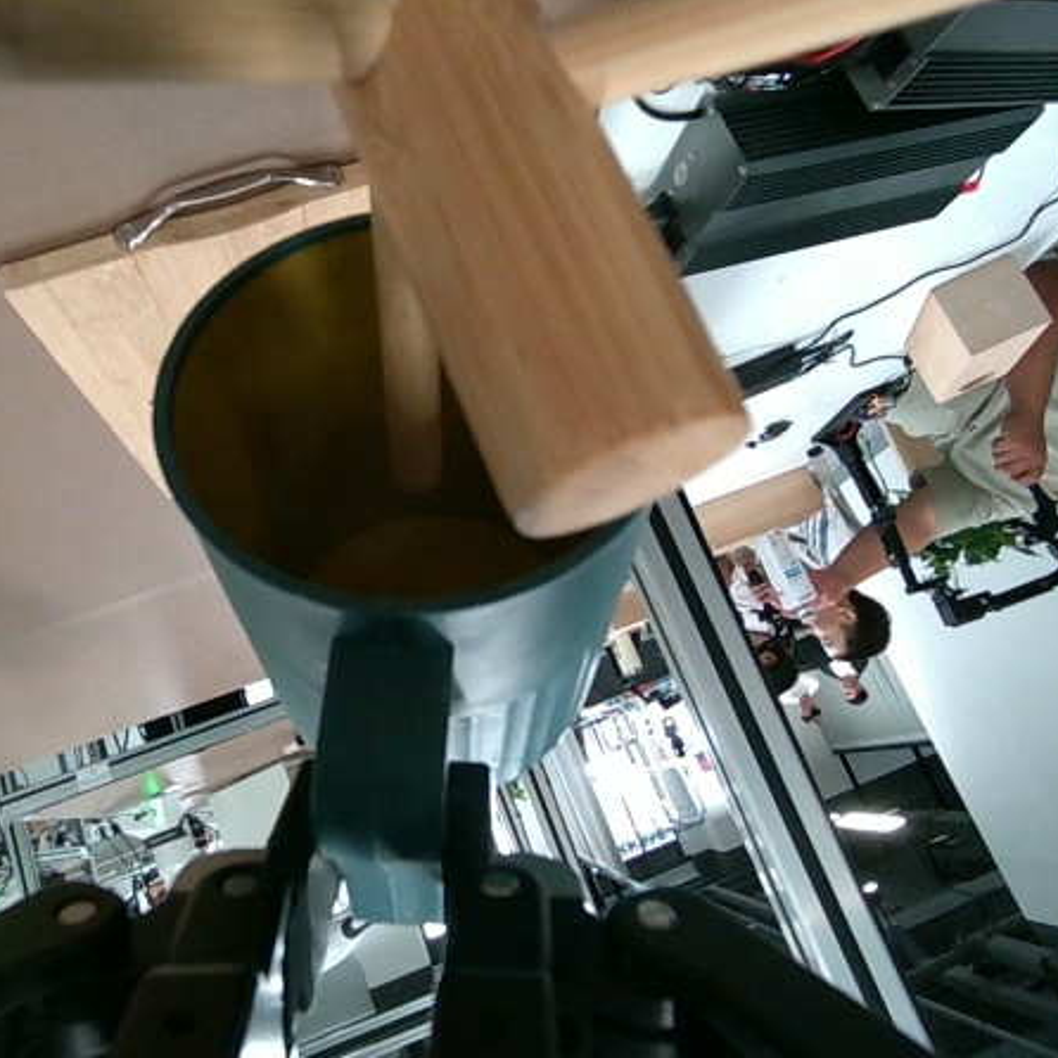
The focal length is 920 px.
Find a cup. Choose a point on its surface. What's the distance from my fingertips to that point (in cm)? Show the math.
Where the fingertips would meet: at (391, 846), depth ≈ 16.4 cm
Cup: at (423, 636), depth ≈ 12.7 cm
Ahead = object depth − fingertip depth = 12.7 − 16.4 = -3.7 cm
Right of the fingertips ≈ 0.7 cm
Down from the fingertips ≈ -4.3 cm
Distance = √(ahead² + right² + down²) = √((-3.7)² + 0.7² + (-4.3)²) = 5.7 cm
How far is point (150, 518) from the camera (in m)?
0.824
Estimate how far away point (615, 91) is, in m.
0.093
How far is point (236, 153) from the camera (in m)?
0.445
